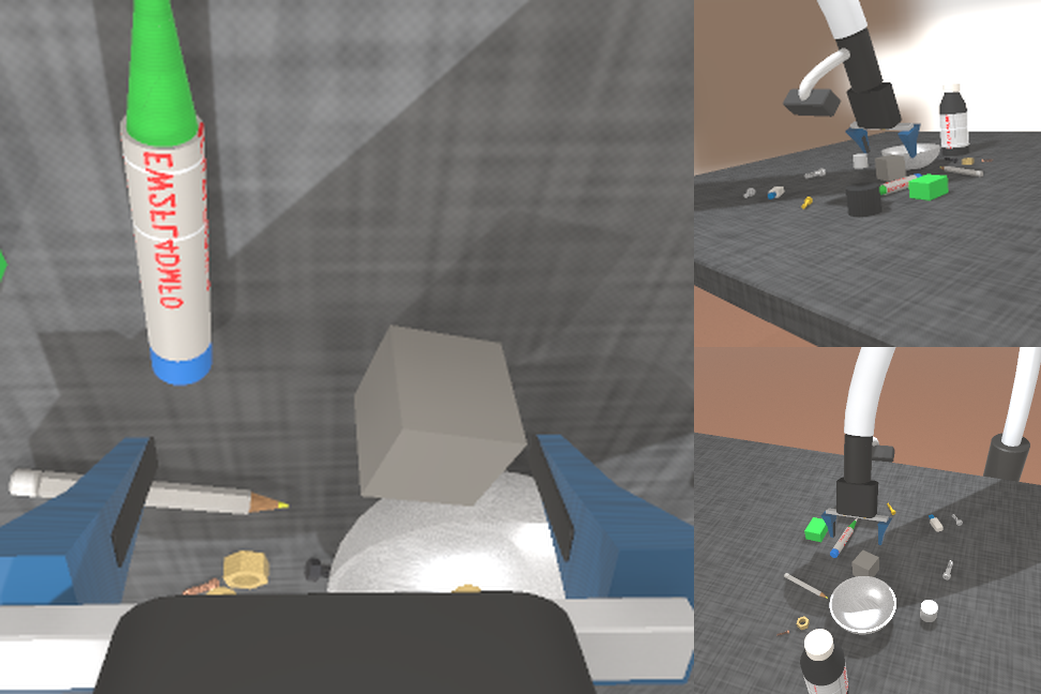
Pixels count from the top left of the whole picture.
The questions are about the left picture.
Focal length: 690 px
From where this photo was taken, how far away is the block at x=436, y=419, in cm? Approximately 16.3 cm.
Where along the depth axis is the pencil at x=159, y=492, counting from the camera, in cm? Approximately 22.9 cm.
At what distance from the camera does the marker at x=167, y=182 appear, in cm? Approximately 12.4 cm.
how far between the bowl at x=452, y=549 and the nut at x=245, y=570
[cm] Approximately 8.1 cm.
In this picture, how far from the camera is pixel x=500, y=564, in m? Approximately 0.272 m.
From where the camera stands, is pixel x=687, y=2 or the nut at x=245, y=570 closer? Pixel x=687, y=2.
